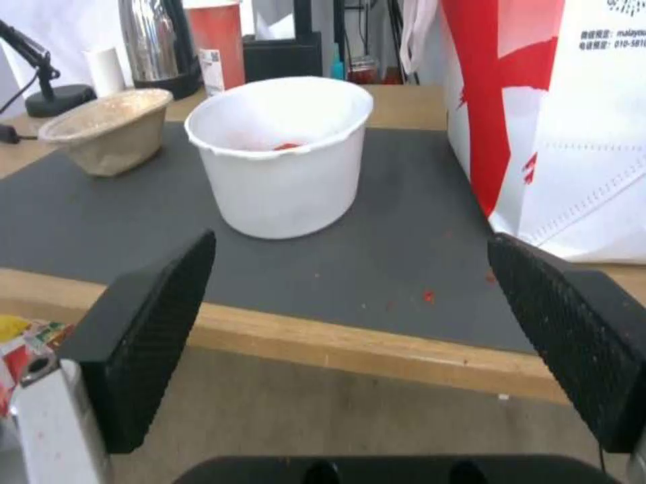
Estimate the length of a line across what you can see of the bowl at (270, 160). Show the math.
Physical span ≈ 17.9 cm
Opposite edges: (208, 179), (364, 132)
Span in pixels = √((364 − 208)² + (179 − 132)²) = 163 px
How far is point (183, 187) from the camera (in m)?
0.487
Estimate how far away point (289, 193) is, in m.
0.346
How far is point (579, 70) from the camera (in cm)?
26.6
